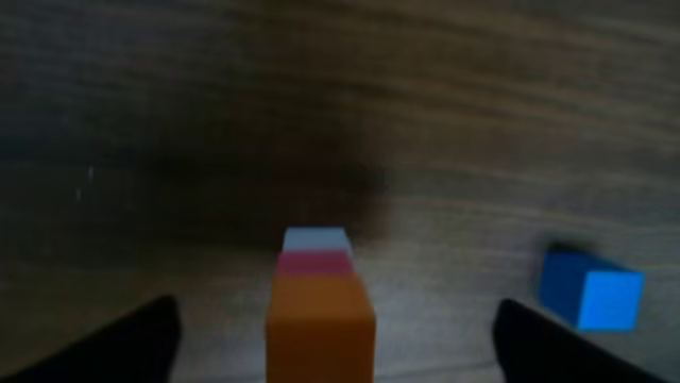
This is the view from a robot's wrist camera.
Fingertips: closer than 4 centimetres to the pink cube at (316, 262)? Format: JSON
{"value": true}
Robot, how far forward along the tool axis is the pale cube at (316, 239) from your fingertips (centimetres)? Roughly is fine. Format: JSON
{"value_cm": 4}
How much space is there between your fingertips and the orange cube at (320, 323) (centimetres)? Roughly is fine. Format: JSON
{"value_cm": 2}
